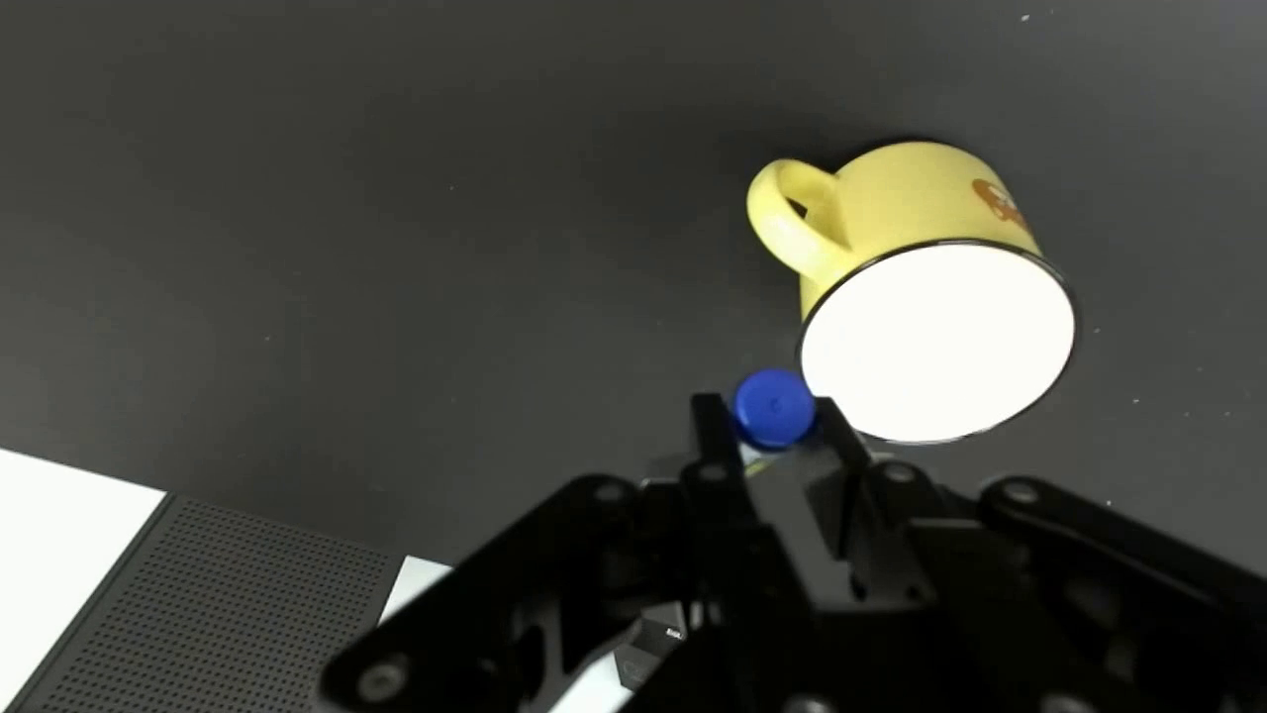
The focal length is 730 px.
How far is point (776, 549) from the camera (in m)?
0.099
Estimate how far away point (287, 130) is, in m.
0.336
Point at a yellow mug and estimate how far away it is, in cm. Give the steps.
Location: (938, 330)
Opposite edges: (874, 150), (970, 433)
Size in pixels = √((970 - 874)² + (433 - 150)²) = 299 px
Actual size ≈ 11.5 cm
Distance from the camera = focal length × actual size / size in pixels = 730 × 11.5 / 299 = 28.1 cm
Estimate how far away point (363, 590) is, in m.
0.954
